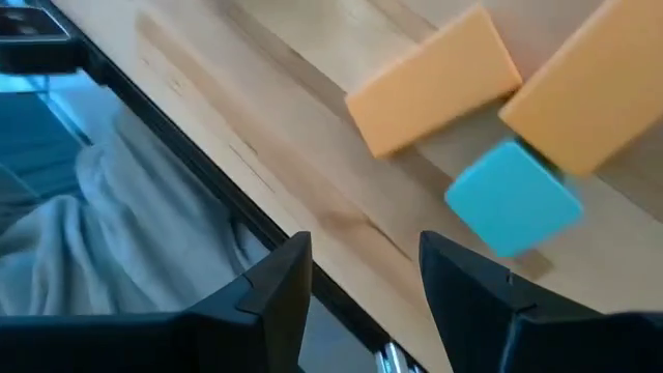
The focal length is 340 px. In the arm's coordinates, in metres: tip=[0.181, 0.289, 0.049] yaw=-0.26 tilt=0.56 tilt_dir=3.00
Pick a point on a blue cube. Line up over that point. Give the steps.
Blue cube: pixel (514, 199)
Where the gripper would land: (427, 184)
Offset right in the image ≈ 0.036 m
Offset up in the image ≈ 0.012 m (measured parallel to the ground, though from here the point appears below the landing spot)
Image right, in the arm's axes = (cos(yaw), sin(yaw)) = (cos(-0.26), sin(-0.26)) = (0.966, -0.257)
Image up, in the arm's axes = (-sin(yaw), cos(yaw)) = (0.257, 0.966)
Move = offset right × image right + offset up × image up = 0.036 × (0.966, -0.257) + 0.012 × (0.257, 0.966) = (0.038, 0.002) m
New position = tip + move = (0.181, 0.289) + (0.038, 0.002) = (0.219, 0.291) m
Distance to move = √(0.038² + 0.002²) = 0.038 m
Lined up before moving (within 0.02 m)? 0.038 ≥ 0.02, so no
